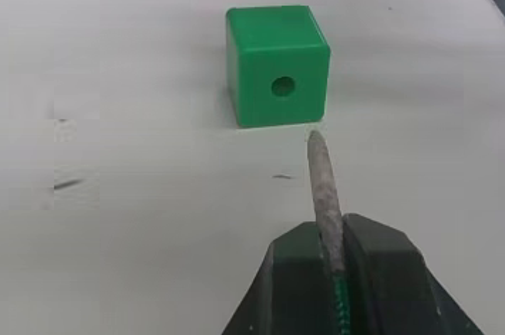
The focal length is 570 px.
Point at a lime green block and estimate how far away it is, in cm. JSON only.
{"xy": [276, 44], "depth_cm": 17.0}
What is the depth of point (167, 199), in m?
0.157
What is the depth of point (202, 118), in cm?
18.7
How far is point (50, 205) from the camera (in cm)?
15.4
